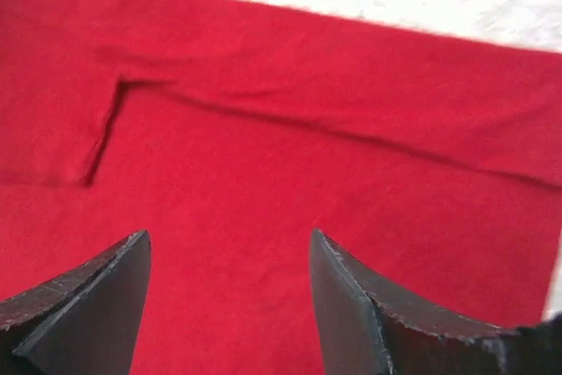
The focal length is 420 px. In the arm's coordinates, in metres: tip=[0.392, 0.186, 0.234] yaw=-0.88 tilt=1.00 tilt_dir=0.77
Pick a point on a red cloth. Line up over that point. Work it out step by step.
Red cloth: pixel (269, 124)
Going straight down, the gripper lands at: (269, 242)
Error right in the picture ≈ 0.000 m
Error up in the picture ≈ 0.104 m
Picture right, in the arm's axes = (cos(yaw), sin(yaw)) = (cos(-0.88), sin(-0.88)) = (0.637, -0.771)
Picture up, in the arm's axes = (-sin(yaw), cos(yaw)) = (0.771, 0.637)
Move = error right × picture right + error up × picture up = 0.000 × (0.637, -0.771) + 0.104 × (0.771, 0.637) = (0.080, 0.066) m
Goal = tip + move = (0.392, 0.186) + (0.080, 0.066) = (0.472, 0.252) m
Length of the move = √(0.080² + 0.066²) = 0.104 m
Lined up to begin with (within 0.02 m)? 0.104 ≥ 0.02, so no
